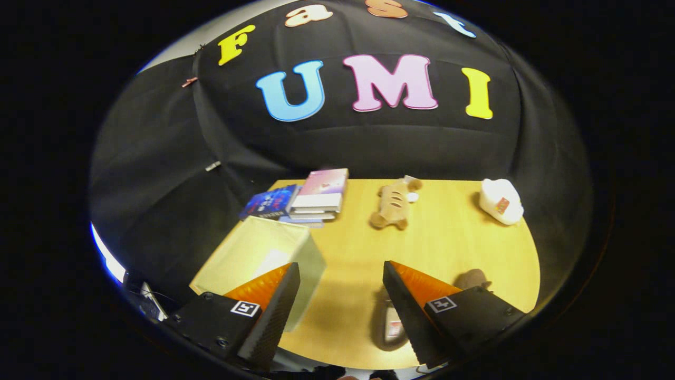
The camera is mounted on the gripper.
### please estimate depth for point (457, 116)
54.3 cm

### how far apart point (283, 212) and point (302, 160)
38.5 cm

### how far away is point (222, 271) from the camera in this shot
31.7 cm

### Can you tell me whether point (283, 212) or point (374, 146) is closer to the camera?
point (283, 212)

### How do point (413, 87) and point (302, 160) compare, which is closer to the camera?
point (413, 87)

### How much distance lies between point (374, 146) and point (457, 116), point to point?
42.7 cm

